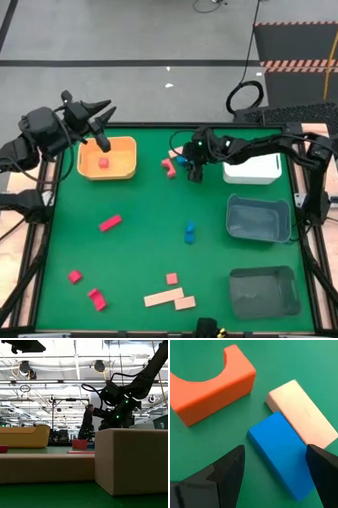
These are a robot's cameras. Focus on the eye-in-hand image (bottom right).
the tan block at (302, 412) approach-axis distance ahead of gripper:
0.02 m
the tan block at (302, 412) lateral displacement from the gripper axis:
Right: 0.02 m
wrist-cam vertical offset from the gripper axis to the tan block at (302, 412):
Up: 0.02 m
